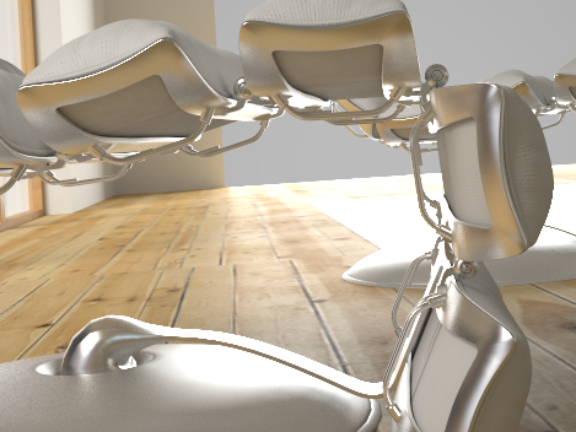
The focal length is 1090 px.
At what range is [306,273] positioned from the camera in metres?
2.26

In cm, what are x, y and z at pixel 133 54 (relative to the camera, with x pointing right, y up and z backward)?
(-11, 12, -78)

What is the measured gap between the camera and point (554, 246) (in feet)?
6.54

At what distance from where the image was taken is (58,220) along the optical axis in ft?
15.9

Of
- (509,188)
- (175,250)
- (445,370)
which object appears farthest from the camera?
(175,250)

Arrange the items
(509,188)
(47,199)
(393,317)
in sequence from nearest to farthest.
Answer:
(509,188) → (393,317) → (47,199)

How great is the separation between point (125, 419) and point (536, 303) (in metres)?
0.89

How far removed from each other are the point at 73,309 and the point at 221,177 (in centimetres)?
557

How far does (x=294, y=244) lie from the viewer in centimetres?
291

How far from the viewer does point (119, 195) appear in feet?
24.0

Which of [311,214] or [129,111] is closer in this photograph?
[129,111]

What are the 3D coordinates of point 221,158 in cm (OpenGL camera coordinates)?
(-45, 39, -751)

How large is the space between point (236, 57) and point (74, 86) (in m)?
0.38

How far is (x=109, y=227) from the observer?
162 inches

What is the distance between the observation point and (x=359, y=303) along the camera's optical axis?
179cm

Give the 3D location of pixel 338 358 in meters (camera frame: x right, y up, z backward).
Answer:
(0.06, -0.17, -1.35)

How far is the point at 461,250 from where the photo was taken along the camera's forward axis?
823mm

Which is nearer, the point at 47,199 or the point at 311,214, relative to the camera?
the point at 311,214

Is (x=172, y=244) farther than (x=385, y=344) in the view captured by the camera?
Yes

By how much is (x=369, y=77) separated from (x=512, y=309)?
0.85 metres

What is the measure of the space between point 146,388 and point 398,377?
23 cm

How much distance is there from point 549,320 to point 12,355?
0.74 m

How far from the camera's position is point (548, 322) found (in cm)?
149
